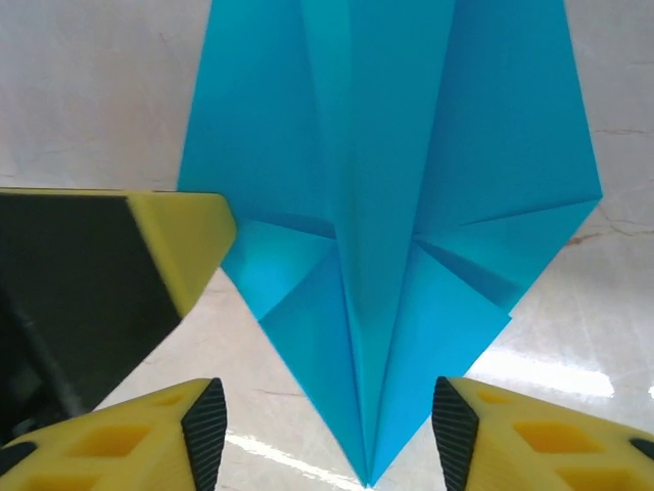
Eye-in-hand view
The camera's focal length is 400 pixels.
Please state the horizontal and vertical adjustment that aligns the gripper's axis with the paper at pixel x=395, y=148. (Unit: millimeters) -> Right by 20 millimeters, then up by 46 millimeters
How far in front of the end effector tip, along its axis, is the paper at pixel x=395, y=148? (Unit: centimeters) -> 5 centimeters
